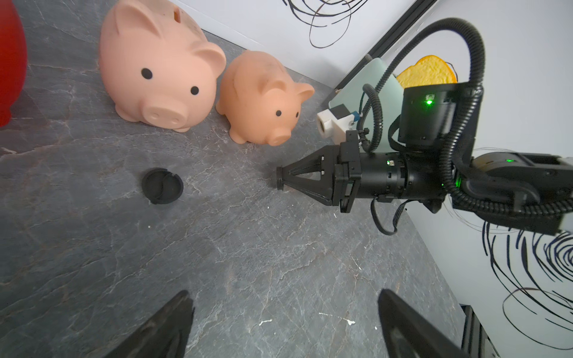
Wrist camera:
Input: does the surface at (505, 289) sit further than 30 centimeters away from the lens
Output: Yes
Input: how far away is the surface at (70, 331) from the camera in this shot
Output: I'd say 12.9 centimeters.
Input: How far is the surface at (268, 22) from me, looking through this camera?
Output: About 45.8 centimeters from the camera.
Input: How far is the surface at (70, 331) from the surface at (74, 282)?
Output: I'd say 2.8 centimeters.
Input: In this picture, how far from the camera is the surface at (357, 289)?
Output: It's 30.7 centimeters away.
